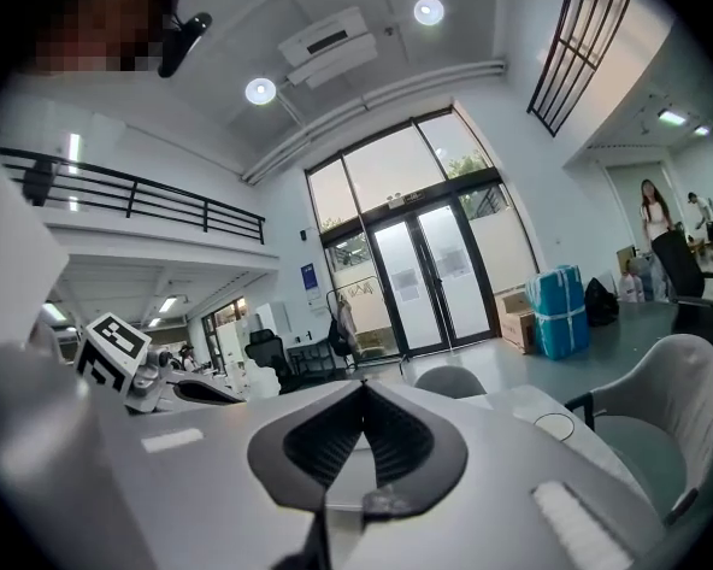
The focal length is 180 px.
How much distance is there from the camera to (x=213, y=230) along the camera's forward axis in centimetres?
268.8

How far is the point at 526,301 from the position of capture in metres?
1.782

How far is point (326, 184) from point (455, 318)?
11.444 ft

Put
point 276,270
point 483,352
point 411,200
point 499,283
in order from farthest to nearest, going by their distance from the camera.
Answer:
point 276,270 → point 411,200 → point 499,283 → point 483,352

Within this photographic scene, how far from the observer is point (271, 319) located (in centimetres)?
321.3

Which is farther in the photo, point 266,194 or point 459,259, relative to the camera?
point 266,194

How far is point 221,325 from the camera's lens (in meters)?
4.817

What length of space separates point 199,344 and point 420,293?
706.8cm

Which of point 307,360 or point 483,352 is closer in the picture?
point 483,352

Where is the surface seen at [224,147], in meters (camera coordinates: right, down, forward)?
(-2.967, -3.073, 3.043)

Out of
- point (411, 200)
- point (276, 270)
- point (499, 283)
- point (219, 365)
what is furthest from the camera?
point (219, 365)

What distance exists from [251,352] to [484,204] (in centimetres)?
397.1

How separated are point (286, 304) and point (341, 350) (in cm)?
145.5

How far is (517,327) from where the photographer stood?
1.643 metres

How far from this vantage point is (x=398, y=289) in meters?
2.928

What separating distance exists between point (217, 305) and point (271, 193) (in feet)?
11.810

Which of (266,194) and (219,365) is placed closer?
(266,194)

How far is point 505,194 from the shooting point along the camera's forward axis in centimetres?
223.7

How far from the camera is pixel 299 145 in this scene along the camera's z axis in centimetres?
306.4

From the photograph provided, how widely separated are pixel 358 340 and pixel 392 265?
1434 millimetres

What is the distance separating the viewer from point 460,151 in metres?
2.498

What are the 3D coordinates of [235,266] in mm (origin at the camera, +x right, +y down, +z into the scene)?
(-2067, -319, 2814)

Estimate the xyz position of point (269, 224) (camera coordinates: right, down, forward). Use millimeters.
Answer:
(-1878, -1298, 3646)
